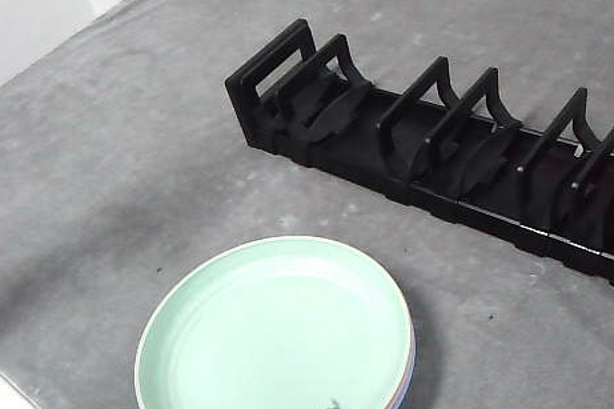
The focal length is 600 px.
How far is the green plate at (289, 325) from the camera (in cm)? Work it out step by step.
Real size ≈ 20.2 cm
Edges: (135, 375), (412, 335)
Size in pixels = √((412 - 135)² + (375 - 335)²) = 280 px
Distance = focal length × real size / size in pixels = 600 × 20.2 / 280 = 43.3 cm
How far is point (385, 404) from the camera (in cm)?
38.0
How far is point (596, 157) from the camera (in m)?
0.418
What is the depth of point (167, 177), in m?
0.639
